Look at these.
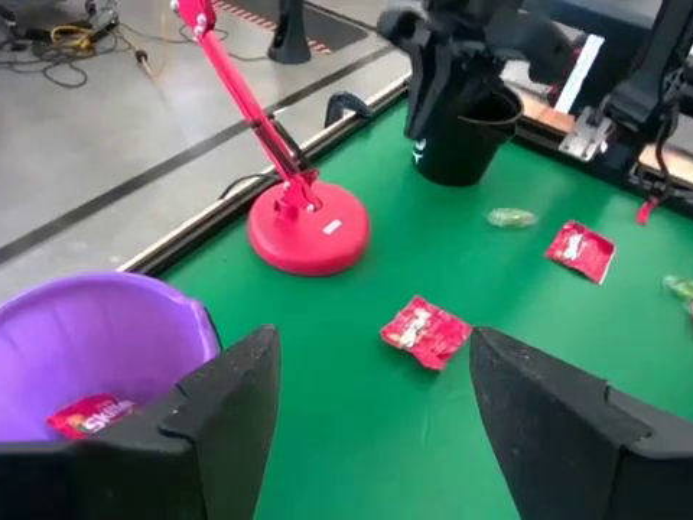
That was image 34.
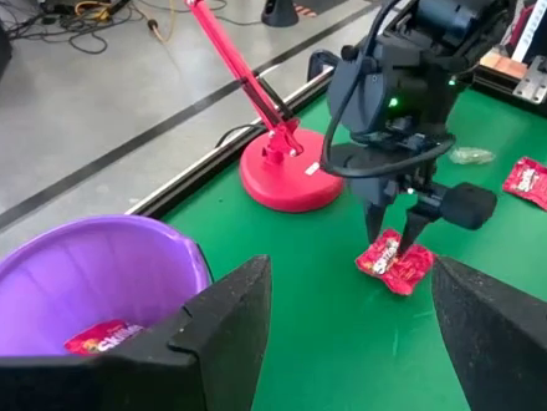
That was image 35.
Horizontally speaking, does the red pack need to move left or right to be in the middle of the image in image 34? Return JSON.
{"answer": "right"}
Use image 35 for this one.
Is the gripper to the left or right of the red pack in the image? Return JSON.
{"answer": "right"}
